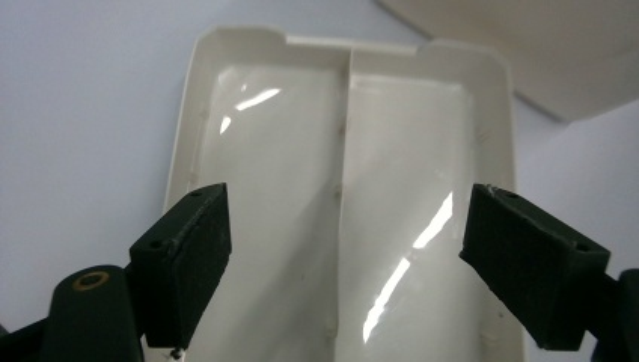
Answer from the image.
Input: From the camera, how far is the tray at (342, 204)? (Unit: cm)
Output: 19.6cm
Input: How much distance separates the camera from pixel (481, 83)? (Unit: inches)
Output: 8.3in
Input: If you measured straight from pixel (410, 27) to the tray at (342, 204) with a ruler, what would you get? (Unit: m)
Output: 0.127m
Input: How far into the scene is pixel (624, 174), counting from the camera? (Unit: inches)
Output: 8.1in
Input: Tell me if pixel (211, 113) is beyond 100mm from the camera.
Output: yep
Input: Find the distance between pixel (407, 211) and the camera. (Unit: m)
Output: 0.197m
